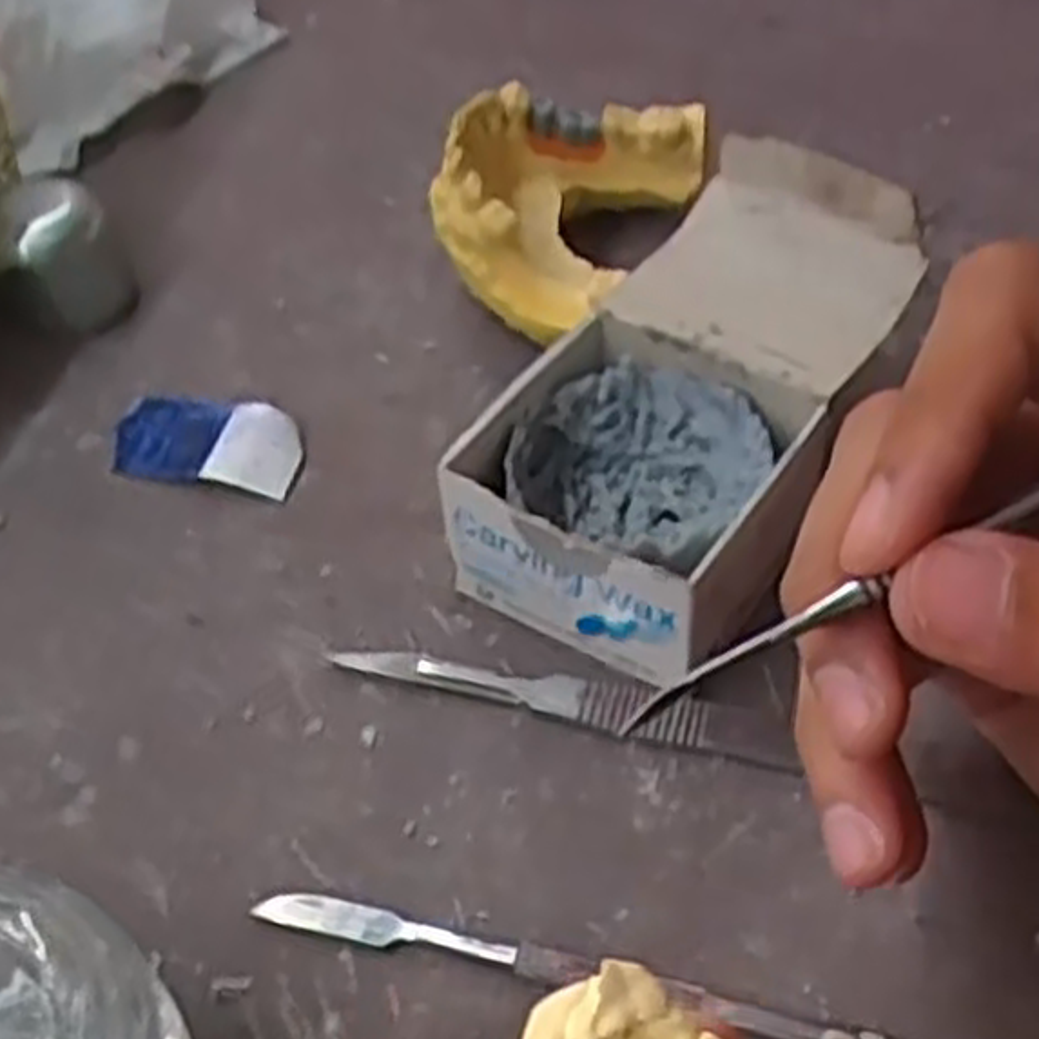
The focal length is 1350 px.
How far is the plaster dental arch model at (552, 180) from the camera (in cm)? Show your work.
Opposite edges: (429, 189), (702, 189)
Physical span ≈ 6.6 cm
Apparent span = 702 − 429 = 273 px
Depth = focal length × physical span ÷ apparent span = 1350 × 6.6 ÷ 273 = 32.6 cm
